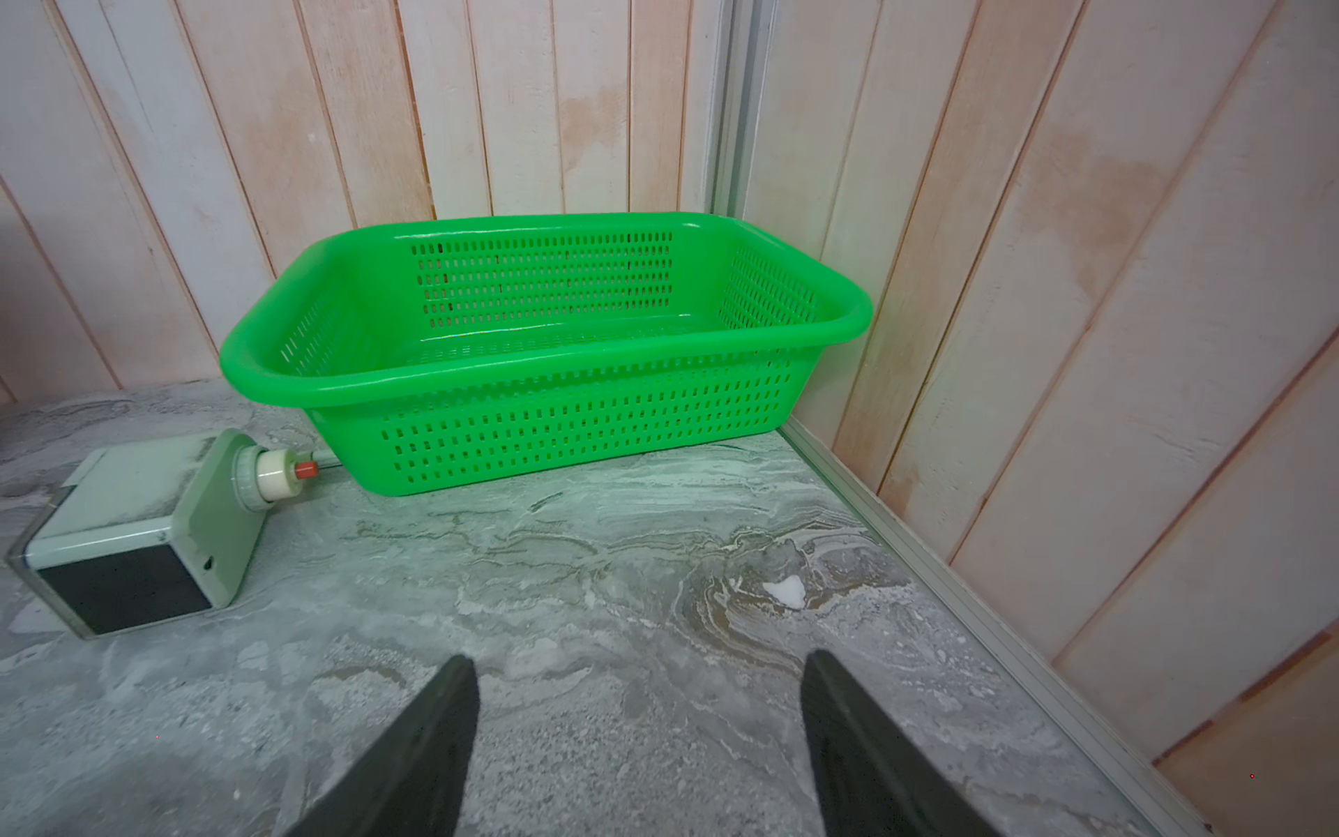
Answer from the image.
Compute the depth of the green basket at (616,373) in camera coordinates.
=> It's roughly 260 mm from the lens.
